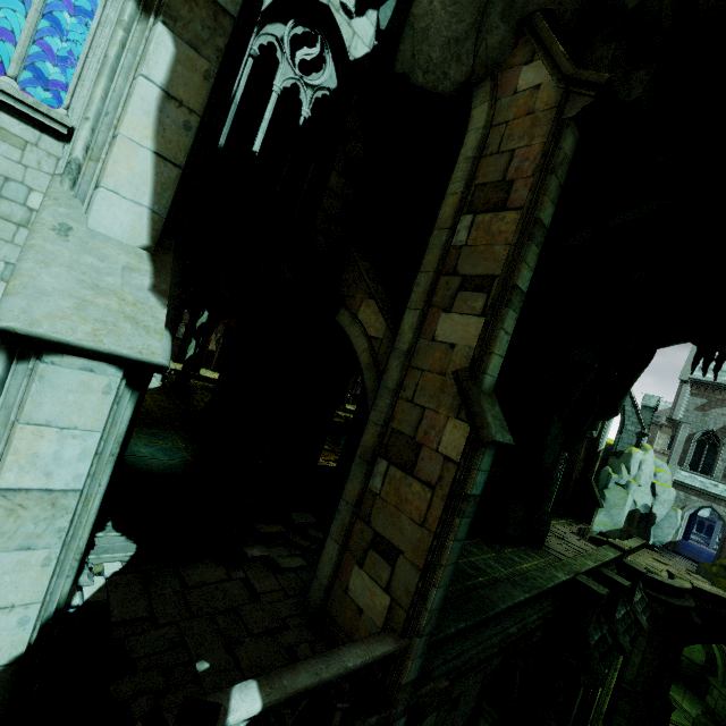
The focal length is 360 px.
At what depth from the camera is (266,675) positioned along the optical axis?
183 inches

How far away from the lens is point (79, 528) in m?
2.72

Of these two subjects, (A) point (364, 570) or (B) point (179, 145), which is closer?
(B) point (179, 145)

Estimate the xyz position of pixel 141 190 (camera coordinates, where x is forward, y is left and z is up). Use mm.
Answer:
(2746, 1678, 1309)

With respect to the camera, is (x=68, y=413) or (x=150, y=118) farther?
(x=150, y=118)

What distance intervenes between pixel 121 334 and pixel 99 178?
1.20 metres

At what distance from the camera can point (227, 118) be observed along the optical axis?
8062mm

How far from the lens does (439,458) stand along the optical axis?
21.6 feet

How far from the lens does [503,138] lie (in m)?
7.38

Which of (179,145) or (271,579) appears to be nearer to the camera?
(179,145)

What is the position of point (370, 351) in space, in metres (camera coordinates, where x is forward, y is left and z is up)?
(8.60, -0.17, 0.28)

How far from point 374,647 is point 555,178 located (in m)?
8.56

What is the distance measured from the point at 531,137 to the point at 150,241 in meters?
7.16

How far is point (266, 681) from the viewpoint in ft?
15.0

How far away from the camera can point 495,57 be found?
7852 millimetres

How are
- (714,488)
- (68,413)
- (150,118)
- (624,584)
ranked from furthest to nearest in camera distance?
(714,488) → (624,584) → (150,118) → (68,413)

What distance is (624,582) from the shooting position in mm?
15297

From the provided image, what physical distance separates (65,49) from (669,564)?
1789 inches

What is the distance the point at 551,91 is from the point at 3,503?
953 centimetres

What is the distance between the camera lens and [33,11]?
241 inches

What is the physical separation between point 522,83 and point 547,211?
3004 mm

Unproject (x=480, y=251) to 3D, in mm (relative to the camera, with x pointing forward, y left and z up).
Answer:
(7078, -2289, 2179)

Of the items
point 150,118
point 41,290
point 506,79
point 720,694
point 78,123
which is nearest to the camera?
point 41,290
